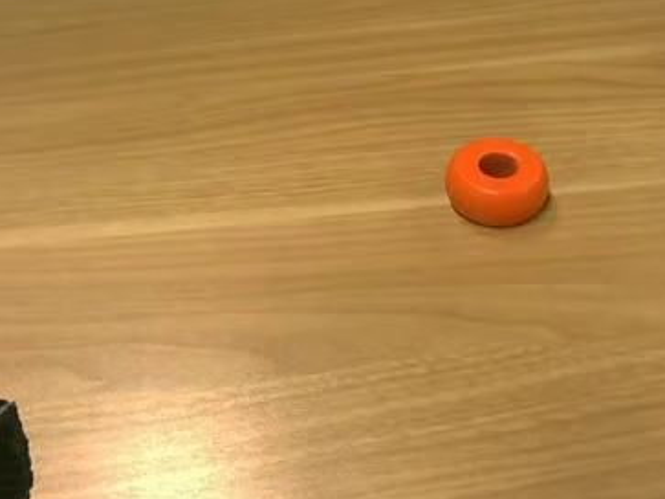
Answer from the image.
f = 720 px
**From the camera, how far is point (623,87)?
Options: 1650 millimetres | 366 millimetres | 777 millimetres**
366 millimetres

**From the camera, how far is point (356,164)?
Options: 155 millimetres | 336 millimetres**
336 millimetres

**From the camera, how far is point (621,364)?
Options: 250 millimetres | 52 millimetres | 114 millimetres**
250 millimetres

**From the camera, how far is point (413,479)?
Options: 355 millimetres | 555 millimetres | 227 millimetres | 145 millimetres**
227 millimetres

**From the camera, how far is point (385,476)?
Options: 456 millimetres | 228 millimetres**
228 millimetres

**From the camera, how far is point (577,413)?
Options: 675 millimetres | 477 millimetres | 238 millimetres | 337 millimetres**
238 millimetres

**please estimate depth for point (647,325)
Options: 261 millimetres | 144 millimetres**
261 millimetres

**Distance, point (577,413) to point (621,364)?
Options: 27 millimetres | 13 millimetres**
27 millimetres

